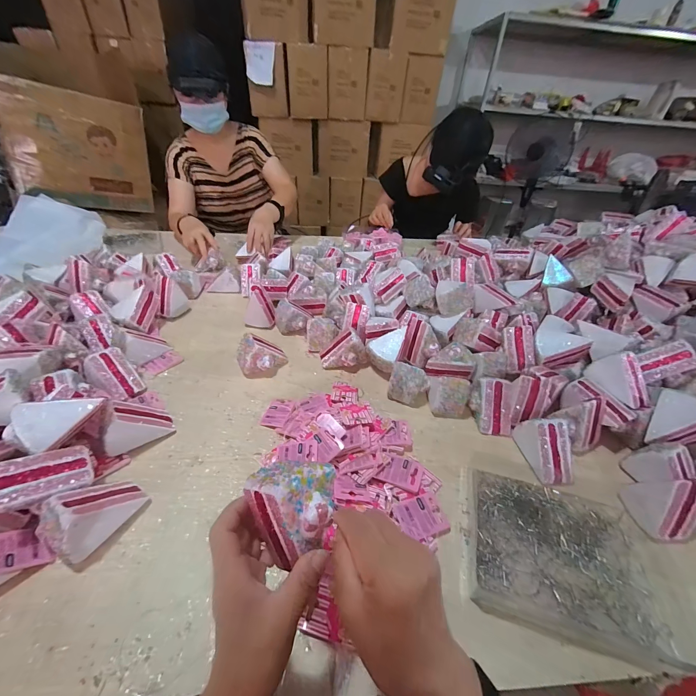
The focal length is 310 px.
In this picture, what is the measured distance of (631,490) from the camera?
0.444 metres

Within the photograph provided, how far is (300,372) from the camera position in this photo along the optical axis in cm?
60.9

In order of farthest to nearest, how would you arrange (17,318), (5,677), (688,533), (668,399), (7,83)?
(7,83), (17,318), (668,399), (688,533), (5,677)

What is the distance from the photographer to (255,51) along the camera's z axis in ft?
6.652

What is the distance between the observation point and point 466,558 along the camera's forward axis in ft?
1.236

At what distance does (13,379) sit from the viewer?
1.389ft

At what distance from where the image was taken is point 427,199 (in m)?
1.424

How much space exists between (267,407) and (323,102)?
2440 mm

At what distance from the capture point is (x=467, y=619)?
0.331 m

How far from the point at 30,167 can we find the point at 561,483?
9.194 ft

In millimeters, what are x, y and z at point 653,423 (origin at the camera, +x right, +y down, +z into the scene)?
(483, 119, 497)

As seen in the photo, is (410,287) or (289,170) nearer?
(410,287)

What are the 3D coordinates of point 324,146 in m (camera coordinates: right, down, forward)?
(-0.180, -1.488, 2.327)

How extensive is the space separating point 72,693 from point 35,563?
13.8cm

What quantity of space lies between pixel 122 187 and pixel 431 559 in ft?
8.768

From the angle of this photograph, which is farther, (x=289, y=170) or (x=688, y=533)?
(x=289, y=170)

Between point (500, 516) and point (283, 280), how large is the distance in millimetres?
664

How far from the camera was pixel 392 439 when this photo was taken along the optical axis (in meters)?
0.484

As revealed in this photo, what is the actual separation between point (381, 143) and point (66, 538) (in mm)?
2814

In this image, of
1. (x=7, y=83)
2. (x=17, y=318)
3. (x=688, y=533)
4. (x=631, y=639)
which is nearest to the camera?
(x=631, y=639)

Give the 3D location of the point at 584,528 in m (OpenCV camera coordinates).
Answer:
(0.311, 0.238, 0.412)

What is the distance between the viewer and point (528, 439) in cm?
48.3

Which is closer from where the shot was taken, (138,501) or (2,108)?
(138,501)
